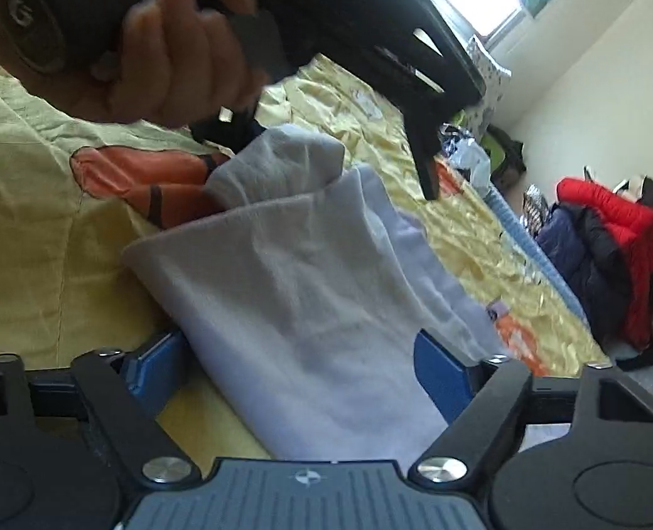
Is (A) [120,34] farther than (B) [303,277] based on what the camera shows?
No

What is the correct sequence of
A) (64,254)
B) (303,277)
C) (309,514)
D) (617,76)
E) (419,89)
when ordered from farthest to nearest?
(617,76) → (303,277) → (419,89) → (64,254) → (309,514)

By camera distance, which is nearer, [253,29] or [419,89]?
[253,29]

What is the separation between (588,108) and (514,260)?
7.640 feet

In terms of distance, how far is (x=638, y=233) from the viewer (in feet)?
4.430

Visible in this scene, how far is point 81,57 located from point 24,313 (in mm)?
78

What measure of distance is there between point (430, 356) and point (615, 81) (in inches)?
116.73

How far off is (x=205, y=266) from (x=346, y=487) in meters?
0.141

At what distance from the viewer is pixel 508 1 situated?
2.204 m

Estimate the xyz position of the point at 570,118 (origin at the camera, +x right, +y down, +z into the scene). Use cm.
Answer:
(149.7, -85.3, 247.1)

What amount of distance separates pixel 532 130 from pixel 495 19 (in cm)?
74.8

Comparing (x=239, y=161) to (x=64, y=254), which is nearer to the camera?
(x=64, y=254)

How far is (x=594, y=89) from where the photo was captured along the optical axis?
2.383 meters

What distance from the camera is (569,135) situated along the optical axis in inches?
96.07

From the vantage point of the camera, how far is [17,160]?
150 millimetres

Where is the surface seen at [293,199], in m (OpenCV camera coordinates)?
(-0.017, -0.033, 0.239)

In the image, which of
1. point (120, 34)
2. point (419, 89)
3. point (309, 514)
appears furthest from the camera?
point (419, 89)

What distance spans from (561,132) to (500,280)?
2437 millimetres

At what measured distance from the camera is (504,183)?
2562 mm

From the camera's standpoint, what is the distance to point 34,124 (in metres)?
0.167

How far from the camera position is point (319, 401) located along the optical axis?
184mm

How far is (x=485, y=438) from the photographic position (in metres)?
0.066

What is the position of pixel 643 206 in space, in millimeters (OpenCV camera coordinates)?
(1137, -182, 1383)
